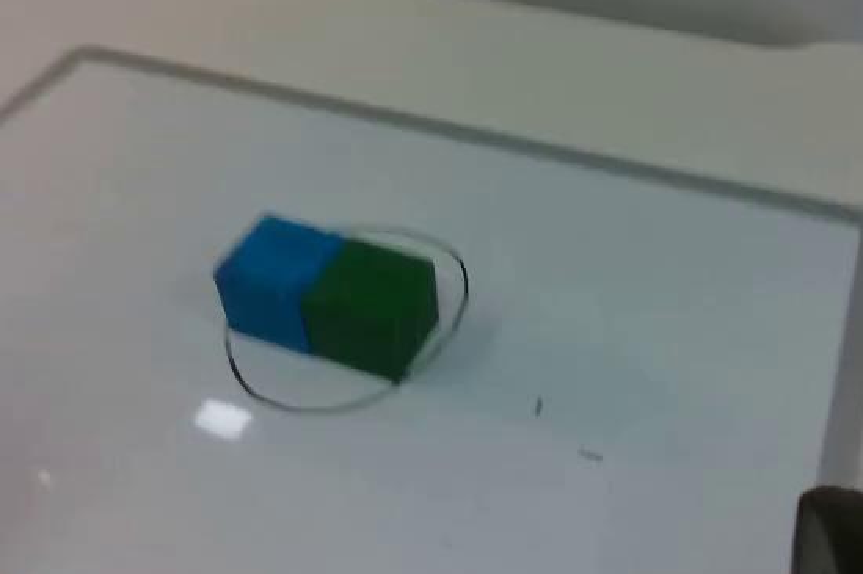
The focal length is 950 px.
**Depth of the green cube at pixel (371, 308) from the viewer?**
450 mm

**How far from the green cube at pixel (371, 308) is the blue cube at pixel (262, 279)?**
57 mm

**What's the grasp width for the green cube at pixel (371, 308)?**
67 mm

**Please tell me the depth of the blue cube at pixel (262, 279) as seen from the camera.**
462 mm

